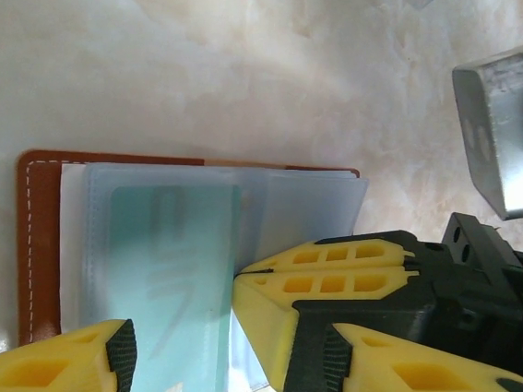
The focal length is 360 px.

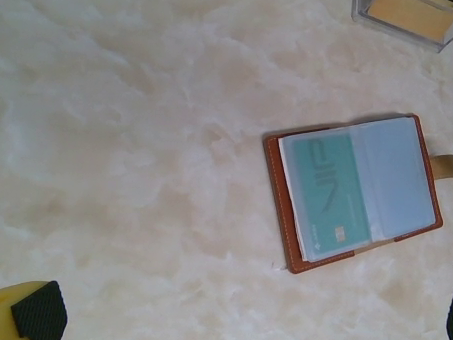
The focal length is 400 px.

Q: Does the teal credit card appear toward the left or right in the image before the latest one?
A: Left.
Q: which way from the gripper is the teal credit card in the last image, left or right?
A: Right.
